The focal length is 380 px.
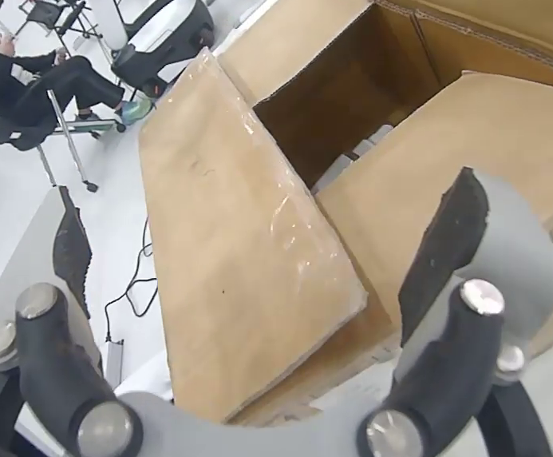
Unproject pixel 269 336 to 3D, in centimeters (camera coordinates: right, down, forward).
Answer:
(-0.5, 4.7, 17.6)

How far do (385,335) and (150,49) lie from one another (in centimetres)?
223.9

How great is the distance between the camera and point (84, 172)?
8.011 ft

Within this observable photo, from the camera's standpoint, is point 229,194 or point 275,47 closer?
point 229,194

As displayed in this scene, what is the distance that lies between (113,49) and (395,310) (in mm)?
2421

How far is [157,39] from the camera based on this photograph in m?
1.996

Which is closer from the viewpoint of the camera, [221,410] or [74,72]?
[221,410]

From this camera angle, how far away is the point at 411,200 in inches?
7.27

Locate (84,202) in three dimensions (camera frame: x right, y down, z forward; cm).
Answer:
(-118.0, -15.1, 227.1)

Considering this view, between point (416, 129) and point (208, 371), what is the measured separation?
0.168 m

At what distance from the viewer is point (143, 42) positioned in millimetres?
2023

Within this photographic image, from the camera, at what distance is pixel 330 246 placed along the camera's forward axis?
168 millimetres

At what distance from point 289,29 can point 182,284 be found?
20.8 cm

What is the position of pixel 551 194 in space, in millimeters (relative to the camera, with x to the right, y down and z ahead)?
(102, -12, 142)

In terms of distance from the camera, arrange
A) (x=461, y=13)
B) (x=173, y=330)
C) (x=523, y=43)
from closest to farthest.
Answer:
1. (x=523, y=43)
2. (x=461, y=13)
3. (x=173, y=330)

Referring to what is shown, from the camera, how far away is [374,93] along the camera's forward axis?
15.48 inches

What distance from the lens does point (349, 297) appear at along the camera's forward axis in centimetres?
15.3

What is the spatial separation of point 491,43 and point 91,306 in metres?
1.885

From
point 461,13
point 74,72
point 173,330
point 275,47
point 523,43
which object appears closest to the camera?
point 523,43

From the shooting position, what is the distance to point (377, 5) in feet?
0.822

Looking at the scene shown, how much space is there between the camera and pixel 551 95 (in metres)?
0.159
